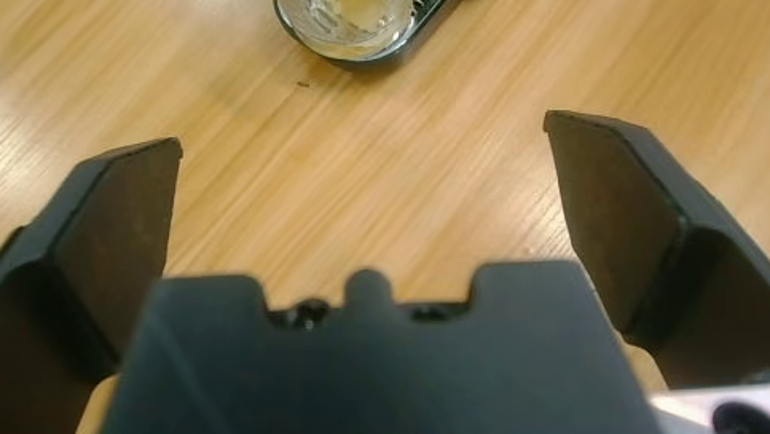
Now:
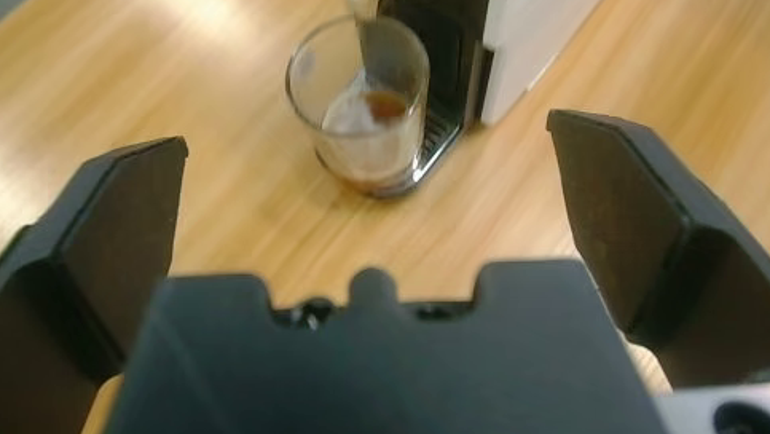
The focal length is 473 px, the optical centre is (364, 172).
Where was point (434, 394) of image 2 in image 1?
on the gripper
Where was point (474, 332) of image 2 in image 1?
on the gripper
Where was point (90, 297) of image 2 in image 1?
on the gripper
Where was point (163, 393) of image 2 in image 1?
on the gripper
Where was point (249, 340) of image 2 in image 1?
on the gripper
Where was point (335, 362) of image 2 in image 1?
on the gripper
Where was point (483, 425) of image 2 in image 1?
on the gripper
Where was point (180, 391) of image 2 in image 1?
on the gripper
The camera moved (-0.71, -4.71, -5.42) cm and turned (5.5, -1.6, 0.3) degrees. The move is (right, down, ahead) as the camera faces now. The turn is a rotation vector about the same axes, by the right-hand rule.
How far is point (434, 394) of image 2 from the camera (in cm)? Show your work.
Match in image 1: it moves with the camera, so can't triangulate
Depth by eye ≈ 4.6 cm
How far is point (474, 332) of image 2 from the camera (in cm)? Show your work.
Match in image 1: it moves with the camera, so can't triangulate
Depth by eye ≈ 5.1 cm
